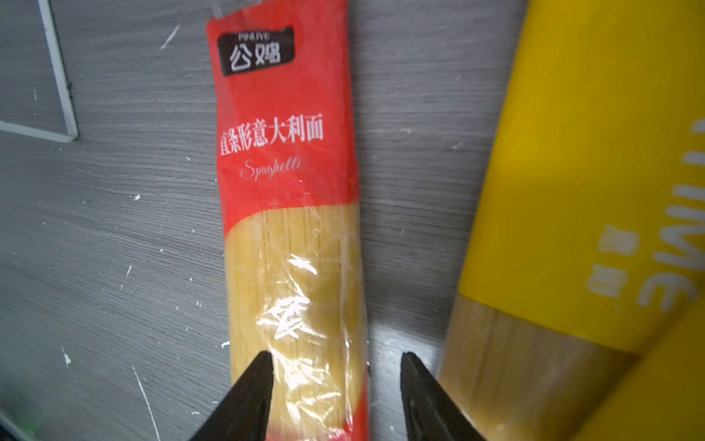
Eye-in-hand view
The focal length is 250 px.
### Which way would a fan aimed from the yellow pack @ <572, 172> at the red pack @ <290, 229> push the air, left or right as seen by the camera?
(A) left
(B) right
(A) left

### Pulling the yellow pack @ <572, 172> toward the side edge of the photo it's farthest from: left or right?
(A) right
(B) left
(B) left

